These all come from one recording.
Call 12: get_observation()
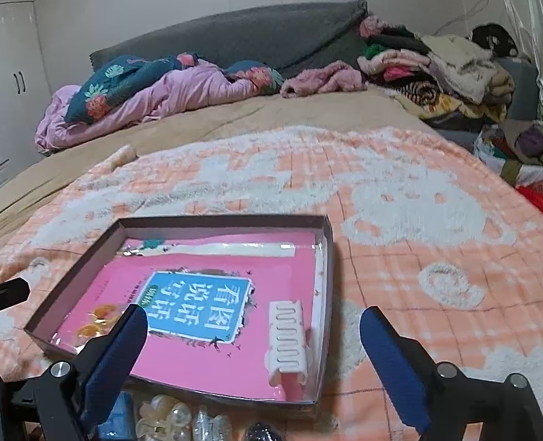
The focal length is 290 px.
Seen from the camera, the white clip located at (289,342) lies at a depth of 19cm.
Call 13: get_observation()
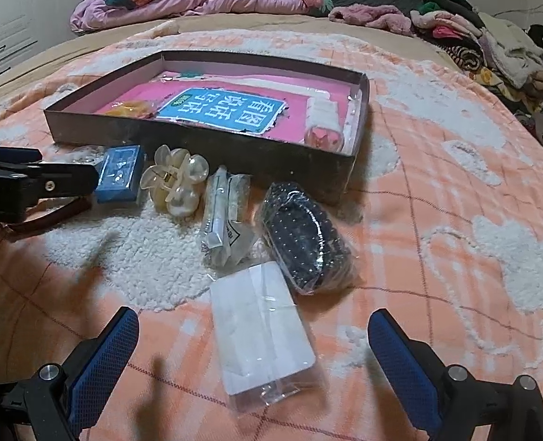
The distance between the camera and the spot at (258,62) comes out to 35cm.
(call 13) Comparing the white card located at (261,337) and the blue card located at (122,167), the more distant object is the blue card.
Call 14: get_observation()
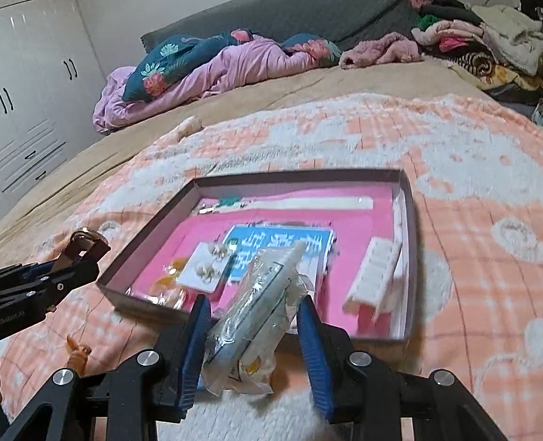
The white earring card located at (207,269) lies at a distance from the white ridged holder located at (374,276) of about 16cm.
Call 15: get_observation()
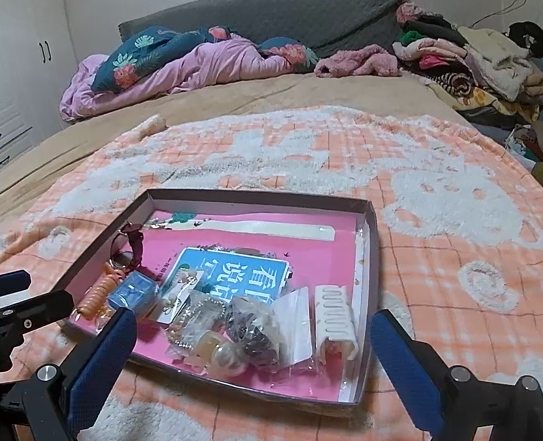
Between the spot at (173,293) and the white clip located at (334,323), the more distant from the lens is the spot at (173,293).
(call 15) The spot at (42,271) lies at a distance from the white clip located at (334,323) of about 40cm.
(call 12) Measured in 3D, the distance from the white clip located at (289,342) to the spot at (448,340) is 15cm.
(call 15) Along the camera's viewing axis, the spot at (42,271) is 32cm out.
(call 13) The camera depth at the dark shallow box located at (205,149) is 19cm.
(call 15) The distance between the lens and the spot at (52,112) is 191cm.
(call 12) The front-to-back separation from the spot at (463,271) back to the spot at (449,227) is 7cm.
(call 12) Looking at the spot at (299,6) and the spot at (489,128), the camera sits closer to the spot at (489,128).
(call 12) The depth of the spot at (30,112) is 183cm.
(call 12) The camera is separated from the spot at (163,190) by 54cm.
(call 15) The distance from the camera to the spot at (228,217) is 37cm.
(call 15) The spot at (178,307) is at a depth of 24cm.
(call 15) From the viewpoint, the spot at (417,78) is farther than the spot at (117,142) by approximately 48cm.
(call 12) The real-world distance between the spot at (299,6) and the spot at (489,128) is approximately 149cm.
